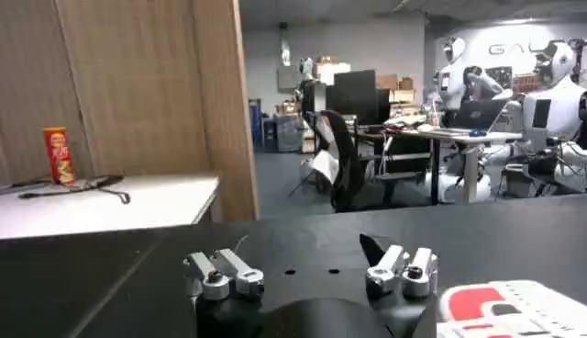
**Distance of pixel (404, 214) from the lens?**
around 61.3 cm

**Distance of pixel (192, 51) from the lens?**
around 129.9 cm

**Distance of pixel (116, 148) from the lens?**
around 130.1 cm

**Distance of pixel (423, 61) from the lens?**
around 627.3 cm

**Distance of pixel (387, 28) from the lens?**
around 621.3 cm

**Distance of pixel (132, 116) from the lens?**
around 129.1 cm

